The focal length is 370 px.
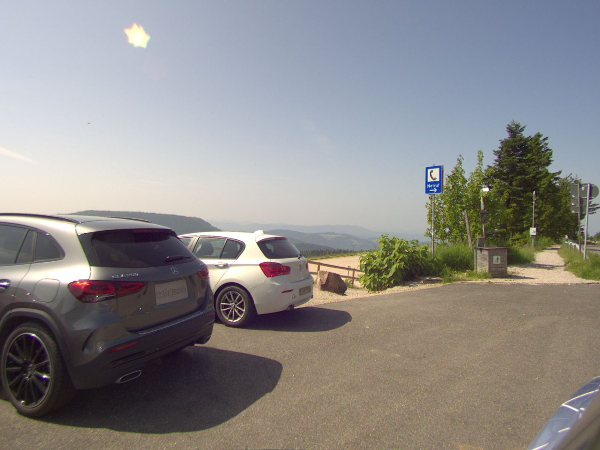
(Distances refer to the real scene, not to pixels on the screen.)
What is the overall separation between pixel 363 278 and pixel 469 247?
567 centimetres

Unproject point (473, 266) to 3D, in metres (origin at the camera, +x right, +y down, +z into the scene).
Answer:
(6.29, 1.46, 14.10)

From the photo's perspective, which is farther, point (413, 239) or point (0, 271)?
point (413, 239)

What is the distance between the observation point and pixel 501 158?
37060mm

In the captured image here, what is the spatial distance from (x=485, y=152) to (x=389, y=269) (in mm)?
8823

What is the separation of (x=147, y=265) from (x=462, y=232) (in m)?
16.5

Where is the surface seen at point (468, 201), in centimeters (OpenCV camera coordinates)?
(749, -102, 1714)

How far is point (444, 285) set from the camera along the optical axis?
1007cm

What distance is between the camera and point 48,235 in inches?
123

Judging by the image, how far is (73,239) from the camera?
116 inches

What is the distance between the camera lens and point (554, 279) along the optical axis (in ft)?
37.2

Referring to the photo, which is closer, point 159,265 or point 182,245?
point 159,265

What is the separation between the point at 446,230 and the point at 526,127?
26076 mm

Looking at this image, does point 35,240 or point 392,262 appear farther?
point 392,262

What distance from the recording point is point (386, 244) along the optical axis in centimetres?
1193

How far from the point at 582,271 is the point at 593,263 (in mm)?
404

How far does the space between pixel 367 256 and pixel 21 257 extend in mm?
9910

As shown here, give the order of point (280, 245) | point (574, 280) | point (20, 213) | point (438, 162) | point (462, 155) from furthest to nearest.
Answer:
1. point (462, 155)
2. point (438, 162)
3. point (574, 280)
4. point (280, 245)
5. point (20, 213)

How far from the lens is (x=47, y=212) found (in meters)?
3.50

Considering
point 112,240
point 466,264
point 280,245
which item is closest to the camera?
point 112,240

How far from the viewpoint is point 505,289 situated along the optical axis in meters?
9.33

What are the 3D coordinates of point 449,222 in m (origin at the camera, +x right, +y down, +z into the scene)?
(6.61, -0.09, 17.09)

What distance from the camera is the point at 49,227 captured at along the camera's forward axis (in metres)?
3.10
